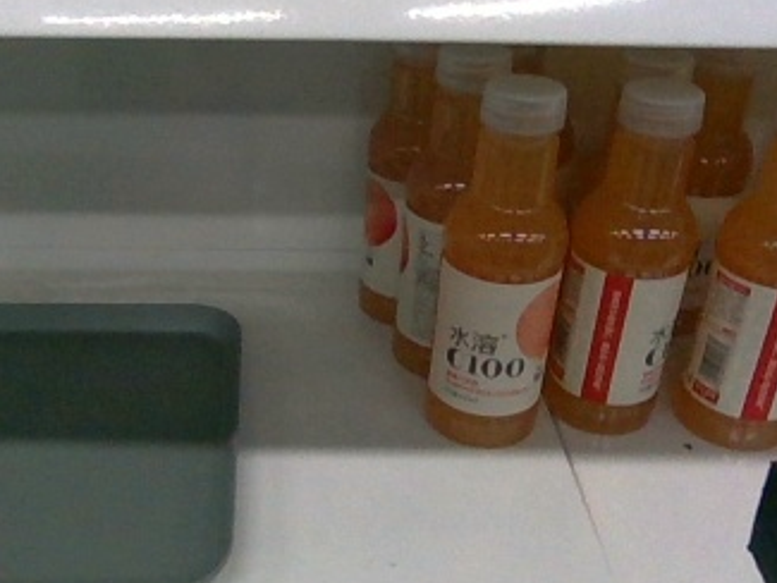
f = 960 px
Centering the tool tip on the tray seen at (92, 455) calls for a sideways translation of 11.5 cm to the left.
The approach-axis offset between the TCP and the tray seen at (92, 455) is 31.7 cm.
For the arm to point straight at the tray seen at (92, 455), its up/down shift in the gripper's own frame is 25.8 cm down.
